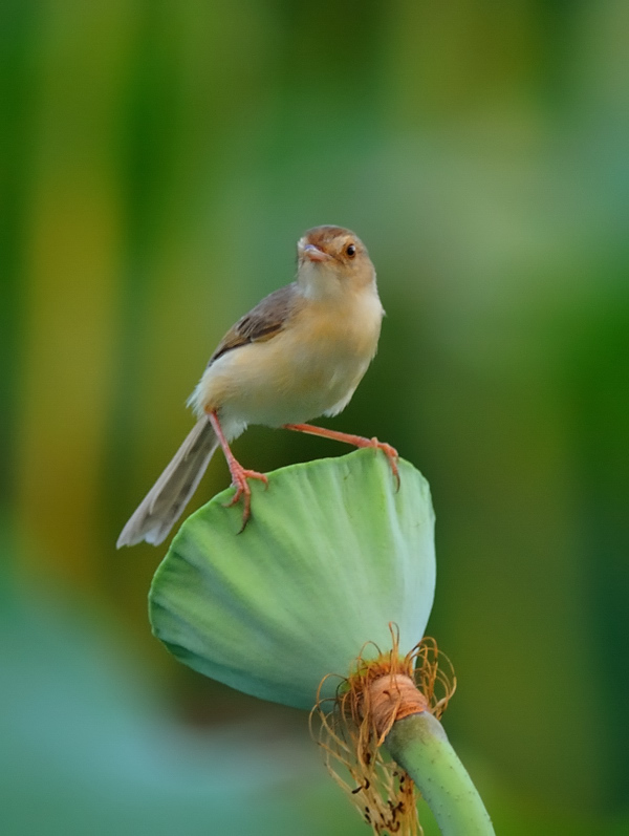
measured depth of the bird @ <277, 372> = 37.8 cm.
the point at <487, 410> distance from viewpoint = 42.1 cm.
sensor-to-point at <101, 538> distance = 41.1 cm.
closest between the point at <504, 464> and the point at <337, 520> = The point at <337, 520>.
measured distance the bird @ <277, 372> to the point at <101, 538> = 7.3 cm.
